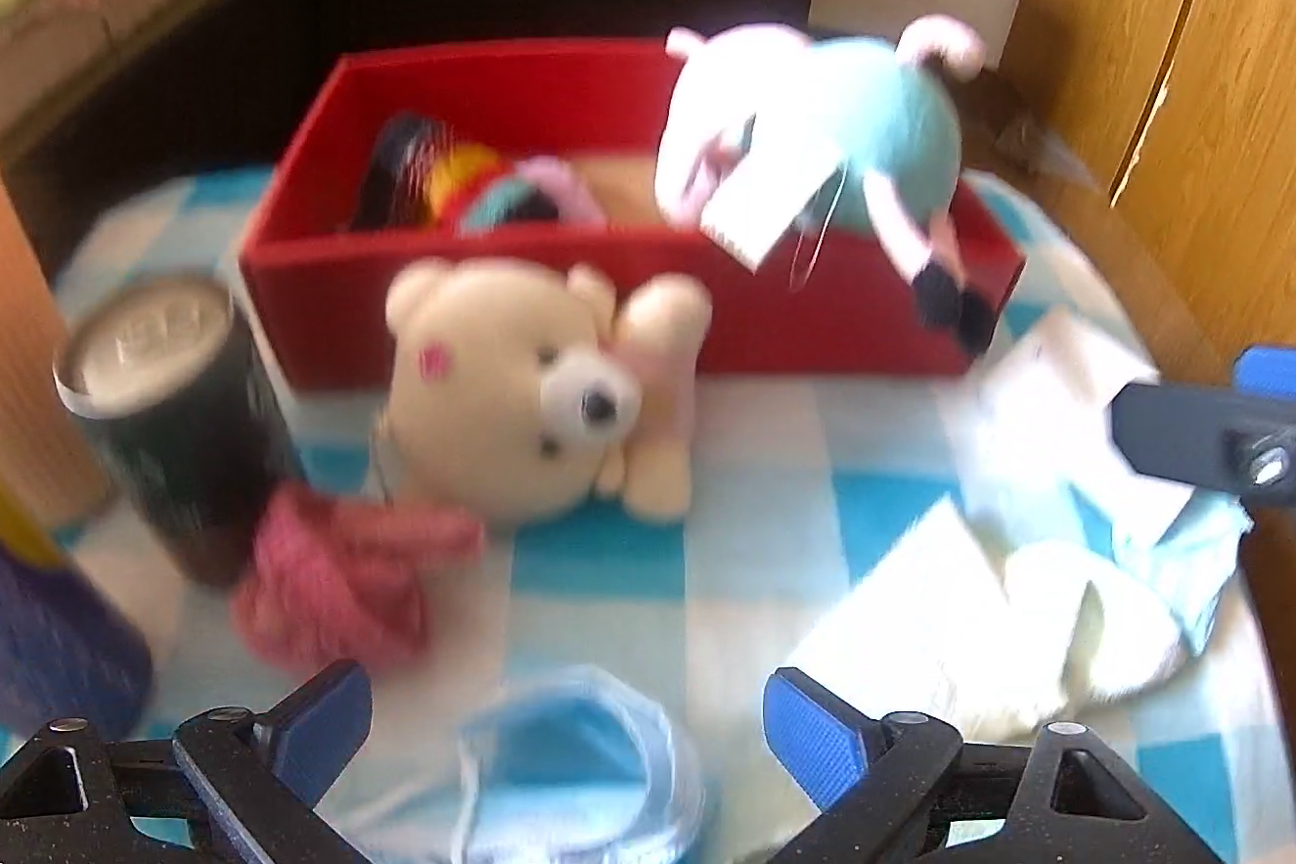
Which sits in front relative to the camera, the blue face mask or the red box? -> The blue face mask, I think.
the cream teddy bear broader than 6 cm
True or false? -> True.
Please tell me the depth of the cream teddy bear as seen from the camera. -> It's about 20.3 cm away.
